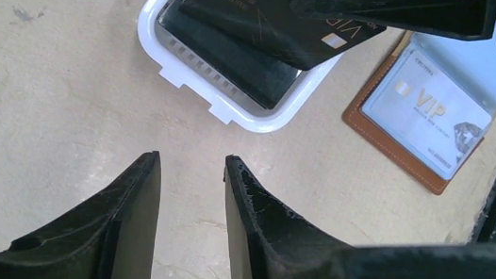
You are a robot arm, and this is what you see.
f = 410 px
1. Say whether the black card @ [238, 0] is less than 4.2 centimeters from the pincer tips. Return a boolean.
false
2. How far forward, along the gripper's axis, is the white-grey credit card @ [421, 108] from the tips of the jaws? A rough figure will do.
I'd say 11 centimeters.
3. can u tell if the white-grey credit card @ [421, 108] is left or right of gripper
That's right.
